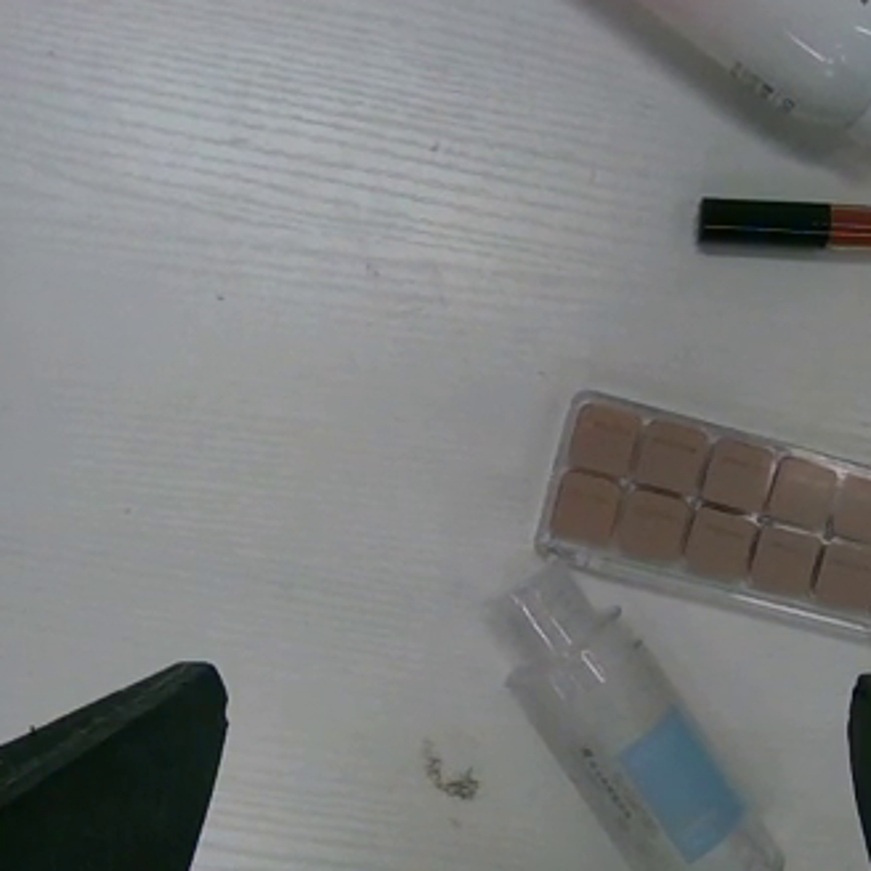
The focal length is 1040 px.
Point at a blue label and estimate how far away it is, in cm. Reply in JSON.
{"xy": [670, 766], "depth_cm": 28.9}
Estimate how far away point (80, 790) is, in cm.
10.8
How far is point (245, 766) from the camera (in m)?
0.317
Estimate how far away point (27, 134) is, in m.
0.295
